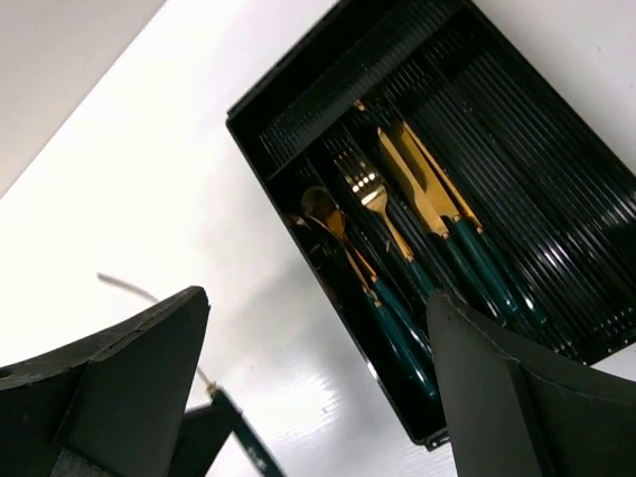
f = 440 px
Q1. Along the viewing direction, how far away is the tray at 576,202 (inches)?
A1. 12.0 in

Q2. Guess how far the point at 483,134 is from the lens. In inches, please.
A2. 13.5 in

Q3. Estimate the camera's range to the point at 487,401. In inches, please.
A3. 3.6 in

Q4. Report the depth value at the point at 49,254. In inches, please.
A4. 23.9 in

Q5. Check whether the point at 125,15 lies at a greater depth than the point at 334,409. True or false?
A5. True

Q6. Depth to the point at 30,30, please. In inches, please.
A6. 19.5 in

Q7. The point at 146,76 is less than 30 in from camera, true? True or false?
A7. True

